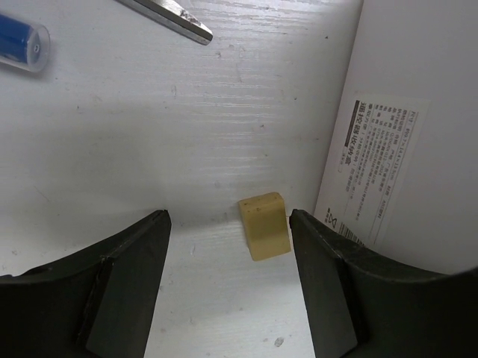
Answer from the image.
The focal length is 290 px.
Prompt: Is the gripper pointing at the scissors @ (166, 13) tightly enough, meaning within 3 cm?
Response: No.

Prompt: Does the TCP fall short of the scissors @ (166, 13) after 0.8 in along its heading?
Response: Yes.

